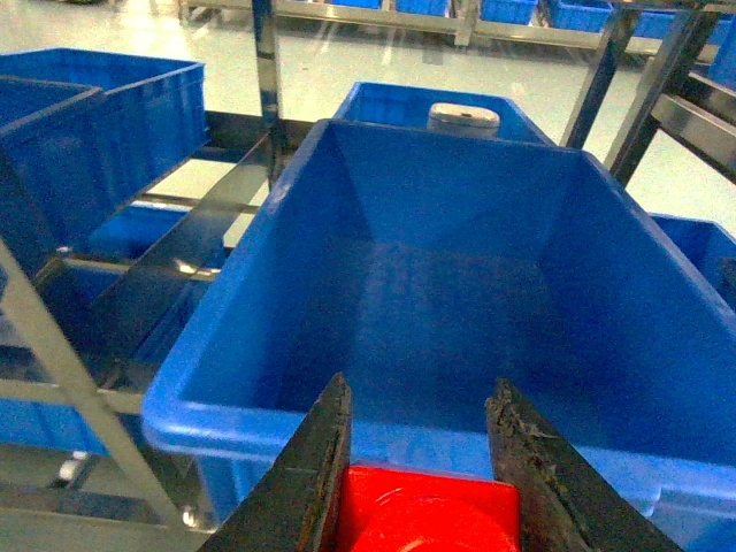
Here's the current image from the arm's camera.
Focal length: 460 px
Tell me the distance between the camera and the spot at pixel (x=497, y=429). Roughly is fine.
3 in

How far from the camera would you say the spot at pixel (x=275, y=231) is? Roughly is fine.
15 in

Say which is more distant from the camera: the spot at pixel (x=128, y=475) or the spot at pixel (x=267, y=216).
The spot at pixel (x=128, y=475)

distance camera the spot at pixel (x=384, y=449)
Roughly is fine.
8 in

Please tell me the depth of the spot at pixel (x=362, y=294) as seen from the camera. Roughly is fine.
23 in

